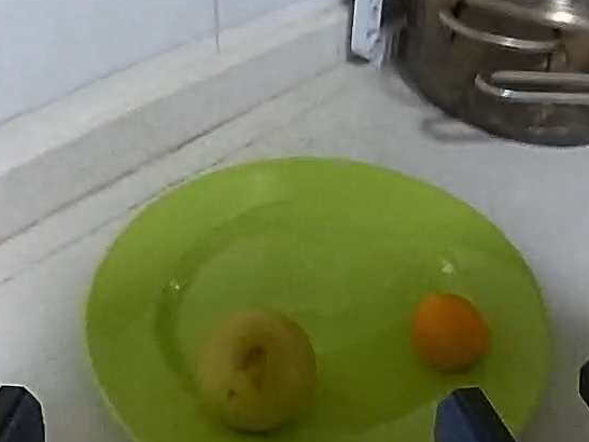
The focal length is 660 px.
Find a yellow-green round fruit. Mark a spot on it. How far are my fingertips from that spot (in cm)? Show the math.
Where the fingertips would meet: at (240, 396), depth ~ 13.1 cm
Yellow-green round fruit: at (255, 375), depth ~ 23.7 cm
Ahead = object depth - fingertip depth = 23.7 - 13.1 = 10.6 cm
Right of the fingertips ~ 0.6 cm
Down from the fingertips ~ 2.1 cm
Total distance = sqrt(ahead**2 + right**2 + down**2) = sqrt(10.6**2 + 0.6**2 + 2.1**2) = 10.8 cm
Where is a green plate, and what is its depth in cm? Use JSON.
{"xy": [339, 244], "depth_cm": 35.3}
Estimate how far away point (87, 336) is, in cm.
28.4
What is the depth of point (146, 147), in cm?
41.1
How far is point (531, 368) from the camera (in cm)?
27.1
